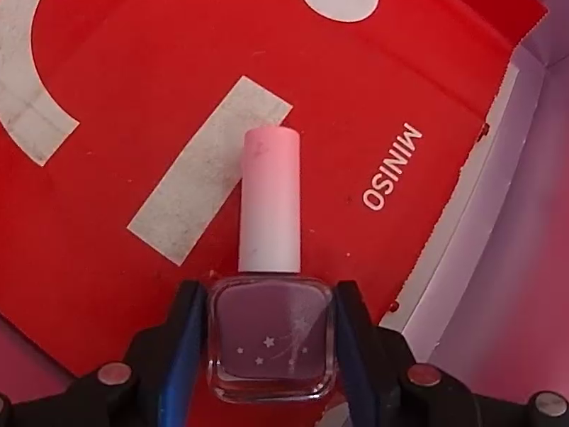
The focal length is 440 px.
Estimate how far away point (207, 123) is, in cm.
13.9
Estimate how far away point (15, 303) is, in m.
0.114
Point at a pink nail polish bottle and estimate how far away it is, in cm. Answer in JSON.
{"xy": [271, 317], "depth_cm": 10.8}
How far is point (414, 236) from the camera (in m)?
0.139
